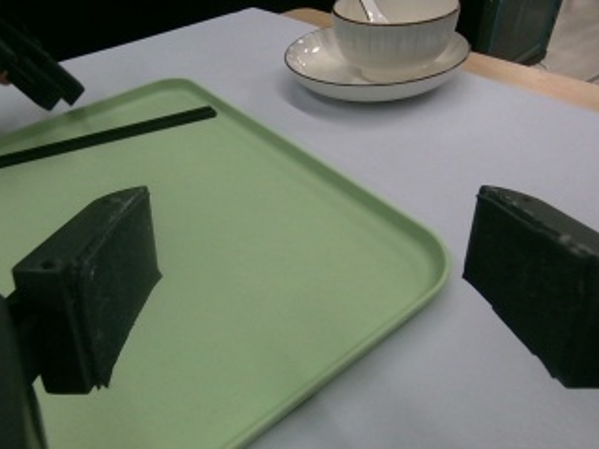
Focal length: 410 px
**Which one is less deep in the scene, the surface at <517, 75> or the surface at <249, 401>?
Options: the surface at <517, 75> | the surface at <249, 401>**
the surface at <249, 401>

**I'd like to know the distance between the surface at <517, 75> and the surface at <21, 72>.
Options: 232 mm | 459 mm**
459 mm

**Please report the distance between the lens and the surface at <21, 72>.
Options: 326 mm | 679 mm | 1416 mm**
326 mm

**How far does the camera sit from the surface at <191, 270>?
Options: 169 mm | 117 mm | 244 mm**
244 mm

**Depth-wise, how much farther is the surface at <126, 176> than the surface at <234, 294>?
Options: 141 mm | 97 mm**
97 mm

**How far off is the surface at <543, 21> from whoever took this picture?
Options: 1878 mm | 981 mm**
1878 mm

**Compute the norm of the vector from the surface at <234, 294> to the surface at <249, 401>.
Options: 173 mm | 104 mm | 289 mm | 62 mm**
62 mm

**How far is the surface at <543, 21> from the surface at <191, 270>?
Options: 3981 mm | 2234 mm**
2234 mm

